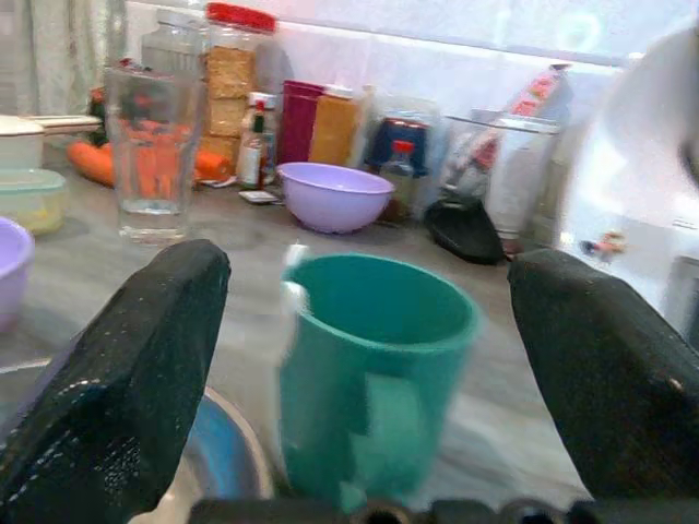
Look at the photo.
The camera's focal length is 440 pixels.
the mug depth (inches):
6
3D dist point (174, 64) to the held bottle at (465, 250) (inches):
Can't see any held bottle
